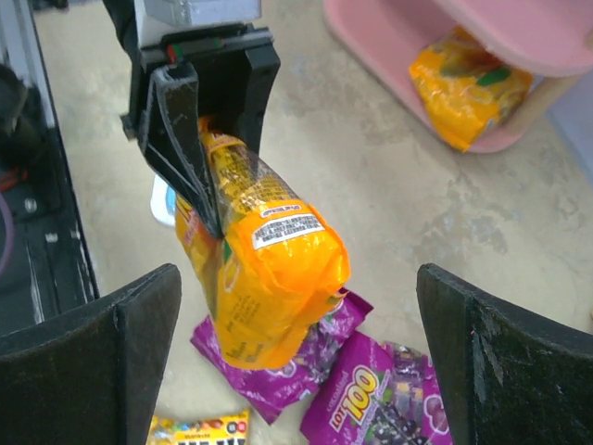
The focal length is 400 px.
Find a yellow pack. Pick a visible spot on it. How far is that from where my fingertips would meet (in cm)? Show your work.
Where the fingertips would meet: pixel (298, 270), depth ≈ 15.0 cm
Yellow pack: pixel (471, 88), depth ≈ 51.4 cm
Forward = object depth − fingertip depth = 51.4 − 15.0 = 36.4 cm
Right of the fingertips ≈ 21.7 cm
Down from the fingertips ≈ -19.6 cm
Straight-line distance = √(forward² + right² + down²) = √(36.4² + 21.7² + (-19.6)²) = 46.7 cm
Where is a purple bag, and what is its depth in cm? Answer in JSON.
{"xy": [375, 407], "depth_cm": 39.3}
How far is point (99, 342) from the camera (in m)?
0.089
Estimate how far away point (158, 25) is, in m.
0.200
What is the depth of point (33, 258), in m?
0.489
